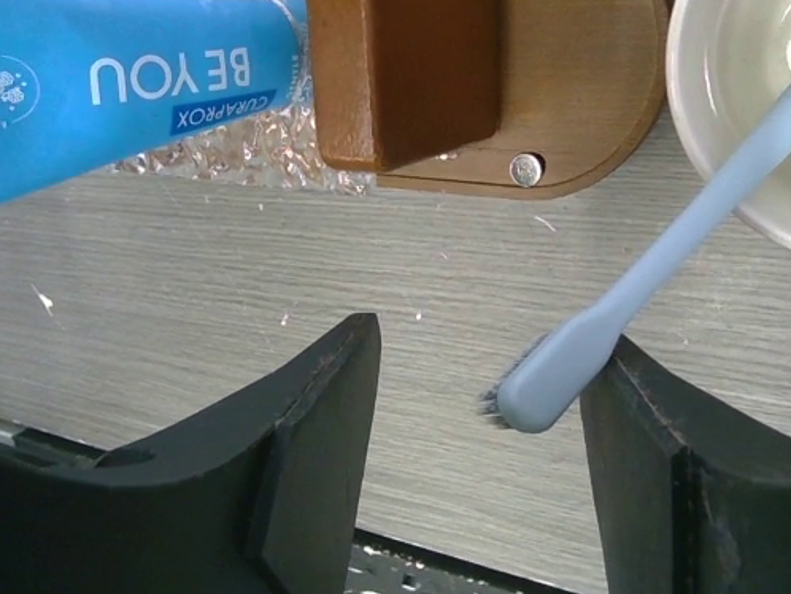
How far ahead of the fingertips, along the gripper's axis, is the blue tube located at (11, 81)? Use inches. 1.0 inches more.
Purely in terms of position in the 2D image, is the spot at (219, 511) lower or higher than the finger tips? In the 2D image, the spot at (219, 511) appears lower than the finger tips.
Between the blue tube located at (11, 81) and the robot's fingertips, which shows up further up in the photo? The blue tube located at (11, 81) is further up in the photo.
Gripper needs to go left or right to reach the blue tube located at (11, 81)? Left, judging by the image.
